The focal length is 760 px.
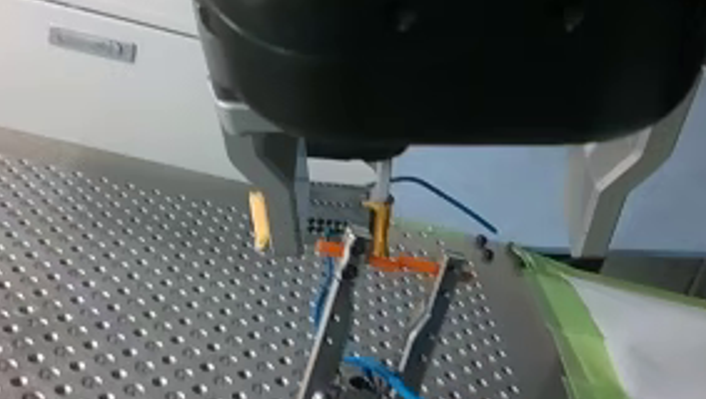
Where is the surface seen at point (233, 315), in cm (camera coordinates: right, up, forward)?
(-7.2, -7.0, 45.7)

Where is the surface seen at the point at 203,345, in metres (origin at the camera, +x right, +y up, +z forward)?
(-0.082, -0.081, 0.422)

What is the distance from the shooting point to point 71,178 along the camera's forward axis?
1.930ft

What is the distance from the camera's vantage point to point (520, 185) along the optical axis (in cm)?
78.7

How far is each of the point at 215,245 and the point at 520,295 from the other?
23.8 centimetres

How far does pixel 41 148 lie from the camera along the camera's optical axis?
630 mm

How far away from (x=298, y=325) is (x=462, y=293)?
156 mm

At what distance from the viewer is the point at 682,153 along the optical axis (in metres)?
0.861

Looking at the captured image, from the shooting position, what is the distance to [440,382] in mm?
446

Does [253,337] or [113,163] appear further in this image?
[113,163]

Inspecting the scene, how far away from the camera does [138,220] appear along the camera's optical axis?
550mm

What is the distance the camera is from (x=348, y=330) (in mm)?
194

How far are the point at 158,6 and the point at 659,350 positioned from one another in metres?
0.806

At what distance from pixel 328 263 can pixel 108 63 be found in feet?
2.210

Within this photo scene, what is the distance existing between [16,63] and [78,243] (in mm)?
701

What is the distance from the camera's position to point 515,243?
2.260 ft

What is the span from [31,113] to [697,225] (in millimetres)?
904

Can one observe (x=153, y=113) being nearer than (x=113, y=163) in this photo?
No

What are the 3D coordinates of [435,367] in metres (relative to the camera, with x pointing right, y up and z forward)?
(0.050, -0.102, 0.458)

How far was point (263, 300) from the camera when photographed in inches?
19.08

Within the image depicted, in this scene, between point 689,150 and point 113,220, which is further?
point 689,150

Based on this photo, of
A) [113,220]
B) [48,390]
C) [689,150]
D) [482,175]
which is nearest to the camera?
[48,390]

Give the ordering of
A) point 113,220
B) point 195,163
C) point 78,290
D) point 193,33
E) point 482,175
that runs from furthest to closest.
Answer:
point 195,163
point 193,33
point 482,175
point 113,220
point 78,290
